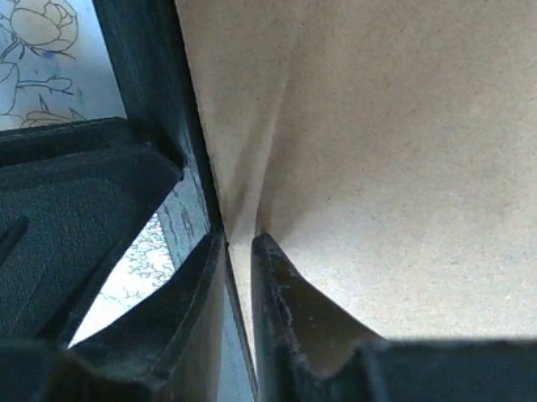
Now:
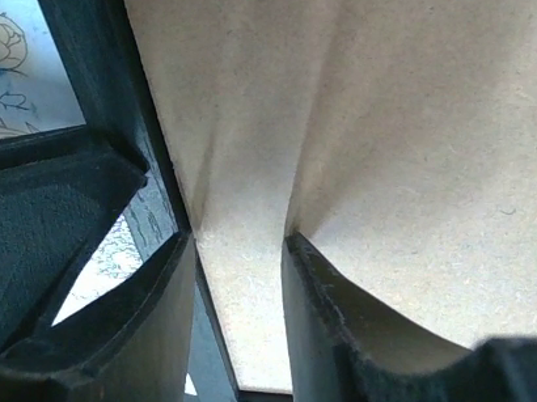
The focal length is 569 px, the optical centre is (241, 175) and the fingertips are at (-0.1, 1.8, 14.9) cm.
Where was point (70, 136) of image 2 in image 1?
[108, 127]
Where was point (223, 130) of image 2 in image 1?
[263, 124]
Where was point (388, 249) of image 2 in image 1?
[426, 258]
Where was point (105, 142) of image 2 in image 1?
[143, 134]
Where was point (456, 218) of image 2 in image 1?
[500, 226]
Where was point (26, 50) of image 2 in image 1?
[77, 32]
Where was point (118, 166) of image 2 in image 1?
[155, 162]
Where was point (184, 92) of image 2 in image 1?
[225, 83]
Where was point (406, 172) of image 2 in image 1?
[450, 175]
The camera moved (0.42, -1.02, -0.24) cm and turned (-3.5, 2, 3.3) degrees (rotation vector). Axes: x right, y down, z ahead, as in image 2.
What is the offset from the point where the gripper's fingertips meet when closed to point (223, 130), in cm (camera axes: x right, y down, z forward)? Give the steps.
Match in image 1: (263, 124)
Lens distortion: small
With the camera's turn undone = (263, 124) rotated by (3.5, -2, -3.3) degrees = (239, 88)
Shift in y = 88 − 130 = -42 px
Pixels from centre = 88 − 175 = -87 px
Depth = (focal length × move down − pixels from centre × move ahead) / shift = (569 × (-1.02) − (-87) × (-0.24)) / (-42) = (-580.38 − 20.88) / (-42) = -601.26 / (-42) = 14.3 cm
Right of the camera = (x − centre x) × depth / focal length = (223 − 241) × 14.3 / 569 = -0.5 cm
Down from the camera = (y − centre y) × depth / focal length = (130 − 175) × 14.3 / 569 = -1.1 cm
From the fingertips = (right, down, depth) − fingertips = (-0.5, -1.1, 14.3) − (-0.1, 1.8, 14.9) = (-0.4, -2.9, -0.6) cm
Between the fingers? no
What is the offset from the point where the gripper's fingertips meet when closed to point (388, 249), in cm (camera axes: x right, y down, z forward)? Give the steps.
Match in image 1: (426, 258)
Lens distortion: small
With the camera's turn undone = (426, 258) rotated by (3.5, -2, -3.3) degrees = (407, 212)
Shift in y = 212 − 249 = -37 px
Pixels from centre = 212 − 175 = 37 px
Depth = (focal length × move down − pixels from centre × move ahead) / shift = (569 × (-1.02) − 37 × (-0.24)) / (-37) = (-580.38 − (-8.88)) / (-37) = -571.5 / (-37) = 15.4 cm
Right of the camera = (x − centre x) × depth / focal length = (388 − 241) × 15.4 / 569 = 4.0 cm
Down from the camera = (y − centre y) × depth / focal length = (249 − 175) × 15.4 / 569 = 2.0 cm
From the fingertips = (right, down, depth) − fingertips = (4.0, 2.0, 15.4) − (-0.1, 1.8, 14.9) = (4.1, 0.2, 0.5) cm
Between the fingers? maybe
